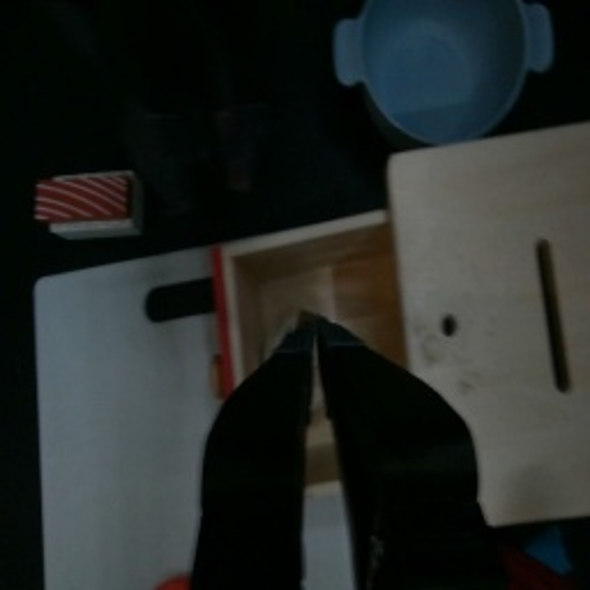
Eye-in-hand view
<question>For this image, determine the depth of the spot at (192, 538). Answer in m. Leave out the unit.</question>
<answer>0.289</answer>
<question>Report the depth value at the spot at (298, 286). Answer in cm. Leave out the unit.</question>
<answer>30.0</answer>
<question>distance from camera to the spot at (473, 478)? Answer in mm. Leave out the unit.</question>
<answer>70</answer>
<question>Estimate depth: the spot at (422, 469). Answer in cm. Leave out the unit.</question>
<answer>7.0</answer>
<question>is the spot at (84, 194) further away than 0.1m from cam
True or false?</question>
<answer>true</answer>
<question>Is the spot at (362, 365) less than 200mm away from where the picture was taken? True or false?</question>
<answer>true</answer>
